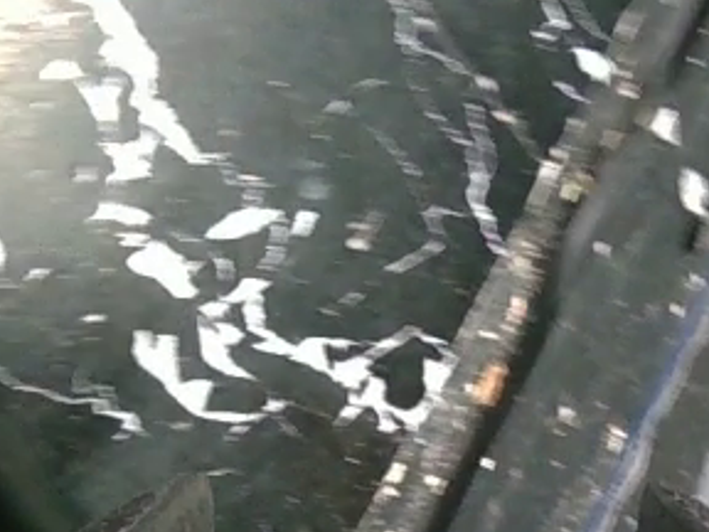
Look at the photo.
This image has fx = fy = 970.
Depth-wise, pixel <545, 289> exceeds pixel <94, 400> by 89 mm.
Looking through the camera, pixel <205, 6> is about 201 mm away.
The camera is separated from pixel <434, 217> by 249 mm.
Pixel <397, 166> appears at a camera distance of 239 mm.
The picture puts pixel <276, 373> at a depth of 224 mm.
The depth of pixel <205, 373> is 213 mm.
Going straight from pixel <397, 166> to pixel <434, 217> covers 18 mm.
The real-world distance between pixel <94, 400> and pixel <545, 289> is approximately 142 mm.
